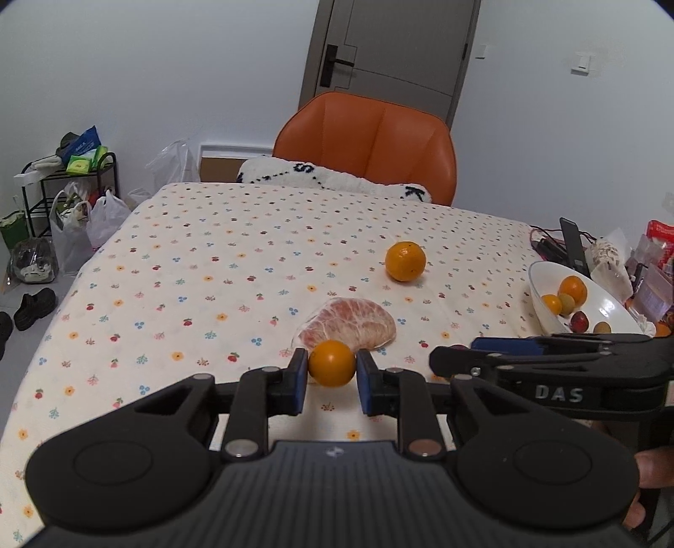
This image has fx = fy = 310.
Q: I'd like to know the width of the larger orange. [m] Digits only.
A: 0.040
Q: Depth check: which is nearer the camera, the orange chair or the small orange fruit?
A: small orange fruit
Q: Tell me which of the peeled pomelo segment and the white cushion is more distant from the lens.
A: white cushion
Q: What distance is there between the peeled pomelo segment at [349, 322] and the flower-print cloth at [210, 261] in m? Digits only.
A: 0.143
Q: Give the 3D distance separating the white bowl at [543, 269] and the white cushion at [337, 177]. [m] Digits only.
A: 0.531
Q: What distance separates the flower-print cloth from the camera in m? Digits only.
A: 0.271
